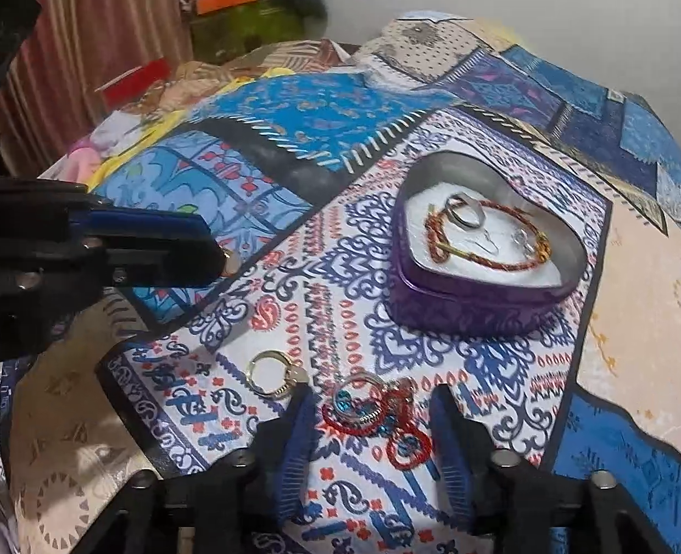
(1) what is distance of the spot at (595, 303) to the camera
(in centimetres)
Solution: 15.7
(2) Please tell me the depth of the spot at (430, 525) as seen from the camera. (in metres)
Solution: 0.083
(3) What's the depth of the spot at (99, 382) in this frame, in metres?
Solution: 0.112
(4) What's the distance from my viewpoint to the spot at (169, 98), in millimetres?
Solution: 757
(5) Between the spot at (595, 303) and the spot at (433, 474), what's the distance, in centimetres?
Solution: 14.2
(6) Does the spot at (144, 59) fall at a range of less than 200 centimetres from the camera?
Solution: Yes
